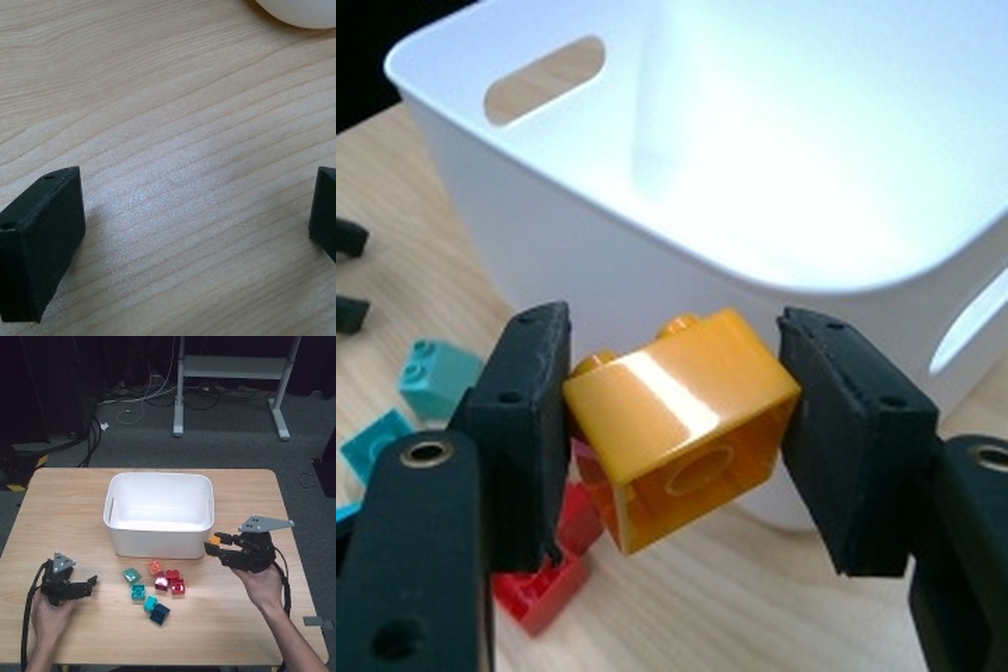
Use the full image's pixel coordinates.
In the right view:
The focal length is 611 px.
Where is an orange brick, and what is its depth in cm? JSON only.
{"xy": [679, 420], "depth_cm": 8.9}
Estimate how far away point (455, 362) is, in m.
0.312
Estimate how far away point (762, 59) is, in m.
0.323
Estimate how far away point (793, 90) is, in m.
0.318
